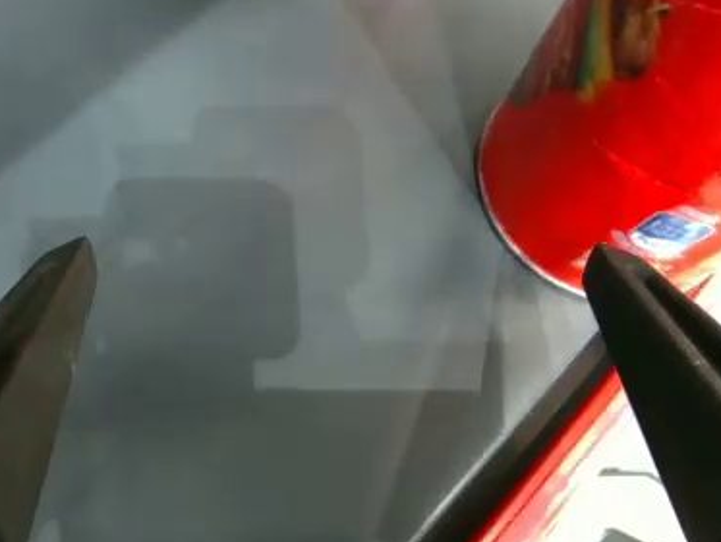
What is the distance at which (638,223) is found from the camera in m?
0.127

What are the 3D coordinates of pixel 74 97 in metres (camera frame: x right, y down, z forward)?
(-0.078, -0.047, 0.167)

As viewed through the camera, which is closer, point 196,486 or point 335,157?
point 196,486

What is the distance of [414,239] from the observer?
0.162 m

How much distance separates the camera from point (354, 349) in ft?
0.495

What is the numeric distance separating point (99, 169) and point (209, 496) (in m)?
0.088

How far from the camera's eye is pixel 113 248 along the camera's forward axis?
154 millimetres

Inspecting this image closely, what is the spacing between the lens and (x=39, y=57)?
0.170 metres

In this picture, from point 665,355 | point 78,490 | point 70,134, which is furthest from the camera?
point 70,134

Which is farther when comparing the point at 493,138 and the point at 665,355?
the point at 493,138

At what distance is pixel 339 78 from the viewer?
6.92 inches

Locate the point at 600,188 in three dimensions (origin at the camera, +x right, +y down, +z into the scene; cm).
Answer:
(4.5, -1.5, 12.6)

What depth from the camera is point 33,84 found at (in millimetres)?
167

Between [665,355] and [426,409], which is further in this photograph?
[426,409]

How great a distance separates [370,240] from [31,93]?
0.101 meters

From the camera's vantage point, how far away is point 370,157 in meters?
0.169

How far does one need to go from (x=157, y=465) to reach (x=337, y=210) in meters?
0.075

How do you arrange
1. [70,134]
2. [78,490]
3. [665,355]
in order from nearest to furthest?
[665,355]
[78,490]
[70,134]

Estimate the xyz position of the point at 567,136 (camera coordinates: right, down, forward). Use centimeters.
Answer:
(3.9, -2.5, 12.5)

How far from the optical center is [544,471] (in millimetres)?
147

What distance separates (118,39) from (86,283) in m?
0.088

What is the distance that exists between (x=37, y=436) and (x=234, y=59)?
0.118 meters
